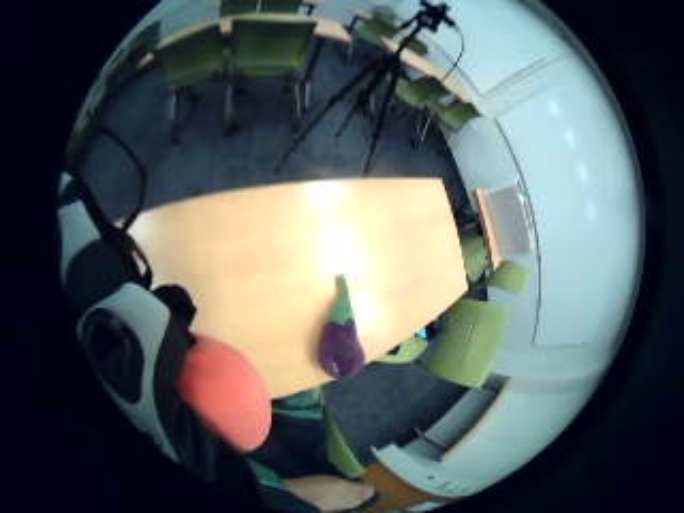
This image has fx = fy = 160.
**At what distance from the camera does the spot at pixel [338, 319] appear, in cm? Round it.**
30 centimetres.

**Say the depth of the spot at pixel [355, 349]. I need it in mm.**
279 millimetres.

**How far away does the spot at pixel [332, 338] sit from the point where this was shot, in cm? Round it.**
28 centimetres.

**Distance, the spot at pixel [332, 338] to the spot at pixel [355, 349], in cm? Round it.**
5 centimetres.

